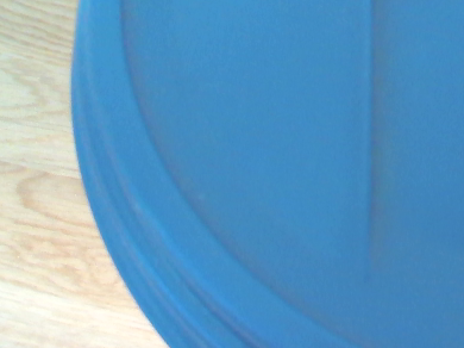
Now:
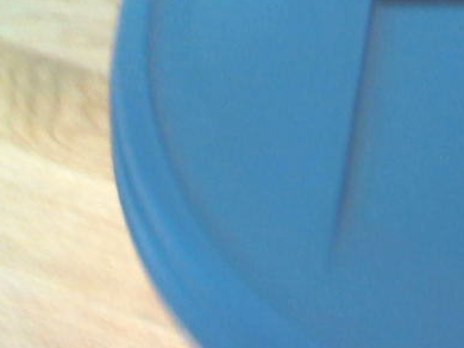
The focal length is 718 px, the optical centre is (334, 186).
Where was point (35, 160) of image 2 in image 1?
out of view
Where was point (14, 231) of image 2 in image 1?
out of view
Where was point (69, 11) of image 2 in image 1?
out of view
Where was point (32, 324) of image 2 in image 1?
out of view
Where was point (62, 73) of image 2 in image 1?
out of view
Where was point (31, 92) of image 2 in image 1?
out of view
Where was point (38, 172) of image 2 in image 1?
out of view
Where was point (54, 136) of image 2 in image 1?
out of view
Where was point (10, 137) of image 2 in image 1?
out of view
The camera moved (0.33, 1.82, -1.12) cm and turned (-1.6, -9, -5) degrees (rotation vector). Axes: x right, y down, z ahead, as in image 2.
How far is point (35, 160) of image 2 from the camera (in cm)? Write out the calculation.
Same point in image 1: out of view, so can't triangulate
Depth by eye ≈ 32.2 cm
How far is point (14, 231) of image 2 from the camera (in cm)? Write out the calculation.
Same point in image 1: out of view, so can't triangulate
Depth by eye ≈ 31.1 cm
